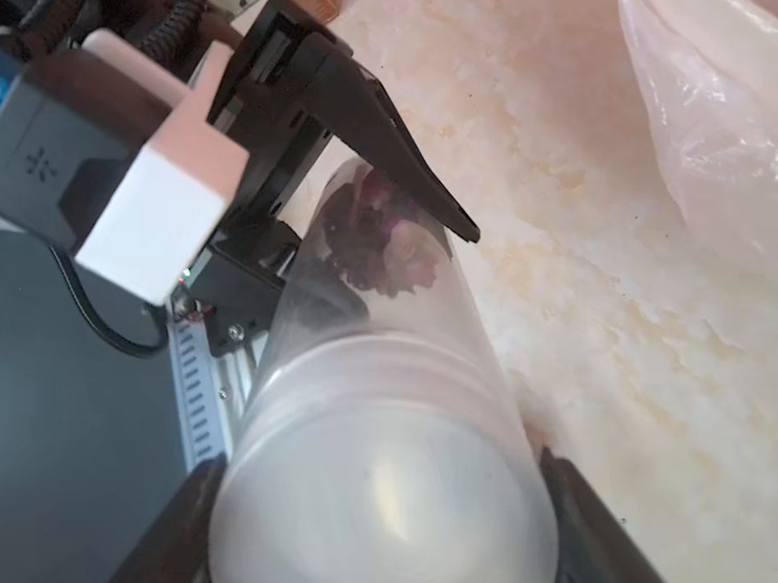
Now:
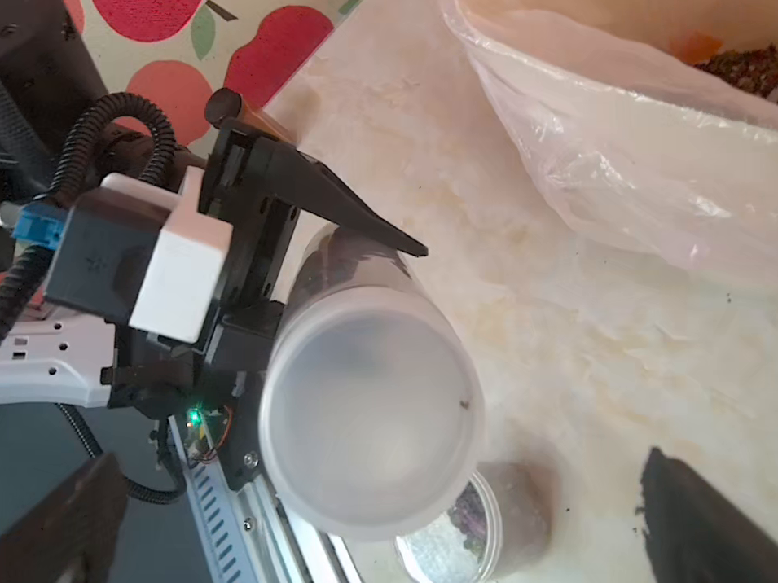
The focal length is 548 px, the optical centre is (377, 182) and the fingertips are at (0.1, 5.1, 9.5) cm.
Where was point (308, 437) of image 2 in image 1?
[286, 562]
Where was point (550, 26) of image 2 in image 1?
out of view
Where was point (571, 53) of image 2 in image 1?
out of view
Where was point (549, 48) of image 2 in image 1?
out of view
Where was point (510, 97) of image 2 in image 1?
[654, 31]
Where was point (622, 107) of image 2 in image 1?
out of view
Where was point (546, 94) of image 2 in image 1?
[715, 43]
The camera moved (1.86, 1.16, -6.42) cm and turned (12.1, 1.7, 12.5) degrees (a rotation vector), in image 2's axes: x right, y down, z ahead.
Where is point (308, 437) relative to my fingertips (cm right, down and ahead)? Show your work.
In image 1: (286, 562)
Lens distortion: small
Corrected for the turn = (286, 562) rotated by (-12.1, -1.7, -12.5) degrees = (366, 784)
Parallax in y = 784 − 437 = 347 px
Pixels from centre = 784 − 182 = 602 px
Depth = (focal length × move down − pixels from centre × move ahead) / parallax = (548 × 1.16 − 602 × (-6.42)) / 347 = (635.68 − (-3864.84)) / 347 = 4500.52 / 347 = 13.0 cm
Right of the camera ≈ -1.7 cm
Down from the camera ≈ 5.7 cm
From the fingertips = (right, down, depth) − fingertips = (-1.7, 5.7, 13.0) − (0.1, 5.1, 9.5) = (-1.8, 0.6, 3.5) cm
Between the fingers? no
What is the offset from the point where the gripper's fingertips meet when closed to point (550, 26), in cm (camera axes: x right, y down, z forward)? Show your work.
In image 1: out of view, so can't triangulate
Estimated depth ≈ 24.3 cm
Right of the camera ≈ 7.6 cm
Down from the camera ≈ -6.4 cm
From the fingertips = (right, down, depth) − fingertips = (7.6, -6.4, 24.3) − (0.1, 5.1, 9.5) = (7.5, -11.5, 14.8) cm
Between the fingers? no
